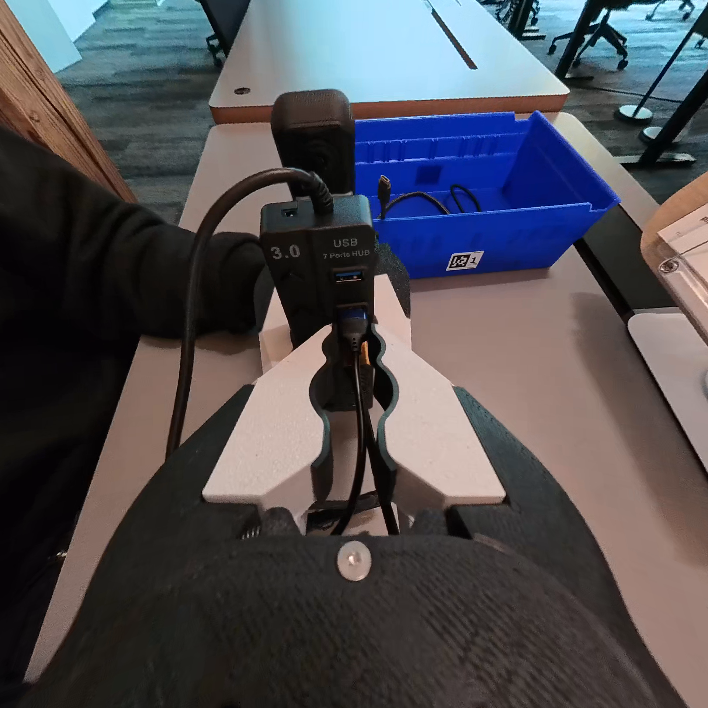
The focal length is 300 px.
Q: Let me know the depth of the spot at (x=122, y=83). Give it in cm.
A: Looks like 250.6 centimetres.
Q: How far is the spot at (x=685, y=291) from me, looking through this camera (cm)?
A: The camera is 24.7 centimetres from the spot at (x=685, y=291).
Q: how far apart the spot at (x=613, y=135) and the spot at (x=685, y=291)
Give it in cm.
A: Around 277.4 centimetres.
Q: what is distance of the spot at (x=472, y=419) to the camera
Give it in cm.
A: The camera is 8.2 centimetres from the spot at (x=472, y=419).
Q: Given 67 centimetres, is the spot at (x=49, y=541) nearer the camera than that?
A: Yes
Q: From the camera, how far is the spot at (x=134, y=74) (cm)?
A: 259.6 centimetres or so.
